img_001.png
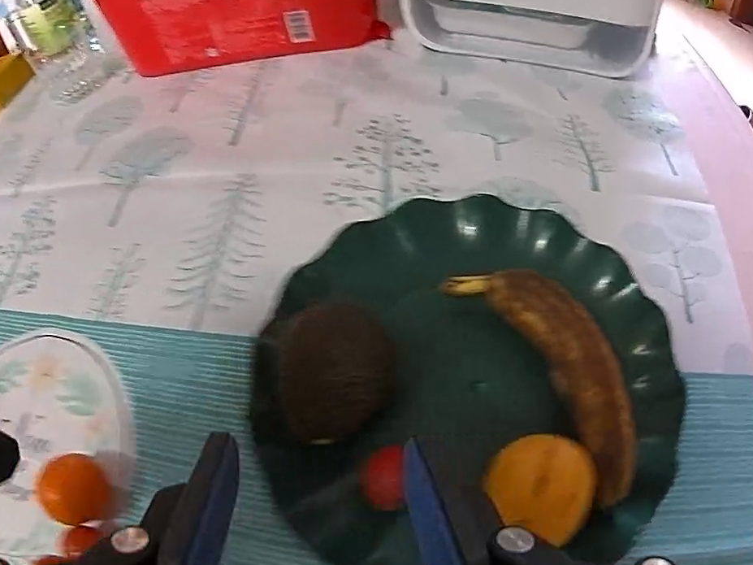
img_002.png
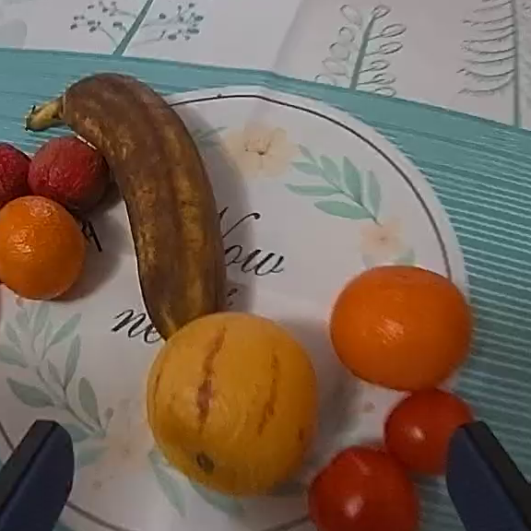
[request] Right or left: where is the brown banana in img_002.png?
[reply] Left
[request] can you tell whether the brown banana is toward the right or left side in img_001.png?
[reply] Right
